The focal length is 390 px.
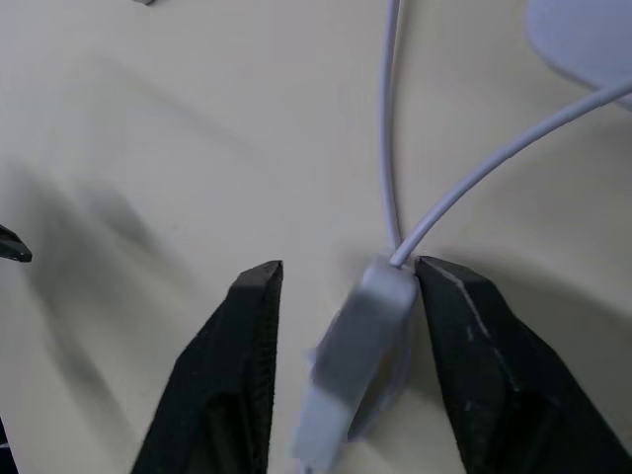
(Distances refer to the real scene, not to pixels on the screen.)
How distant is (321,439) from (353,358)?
0.086 ft

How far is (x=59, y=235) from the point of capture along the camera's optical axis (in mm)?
239

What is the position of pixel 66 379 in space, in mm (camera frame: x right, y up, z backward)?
(-137, -80, -216)

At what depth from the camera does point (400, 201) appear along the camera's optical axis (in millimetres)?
124

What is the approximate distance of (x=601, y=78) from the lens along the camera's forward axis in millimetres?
95

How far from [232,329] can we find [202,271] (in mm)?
107

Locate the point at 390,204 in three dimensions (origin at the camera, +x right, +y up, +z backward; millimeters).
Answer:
(26, 10, -125)

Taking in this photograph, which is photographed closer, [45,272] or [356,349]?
[356,349]

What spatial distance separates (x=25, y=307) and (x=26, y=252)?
0.404ft

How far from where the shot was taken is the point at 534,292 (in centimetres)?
10.2

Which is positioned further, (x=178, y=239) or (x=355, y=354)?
(x=178, y=239)

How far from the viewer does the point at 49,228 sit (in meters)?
0.246

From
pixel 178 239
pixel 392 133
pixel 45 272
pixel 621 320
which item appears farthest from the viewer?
pixel 45 272

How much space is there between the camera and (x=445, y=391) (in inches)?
3.31

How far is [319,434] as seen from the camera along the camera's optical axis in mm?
103

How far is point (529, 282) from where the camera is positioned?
10.2cm

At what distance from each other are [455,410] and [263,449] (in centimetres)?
3.9

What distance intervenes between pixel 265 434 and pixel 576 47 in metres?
0.119

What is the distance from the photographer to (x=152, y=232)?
0.634 ft

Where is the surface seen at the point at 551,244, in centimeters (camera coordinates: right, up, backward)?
(6.3, -0.2, -10.1)

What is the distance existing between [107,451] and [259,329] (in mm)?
172

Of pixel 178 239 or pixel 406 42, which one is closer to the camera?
pixel 406 42

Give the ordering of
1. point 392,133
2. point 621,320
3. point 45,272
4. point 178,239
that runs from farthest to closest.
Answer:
point 45,272
point 178,239
point 392,133
point 621,320
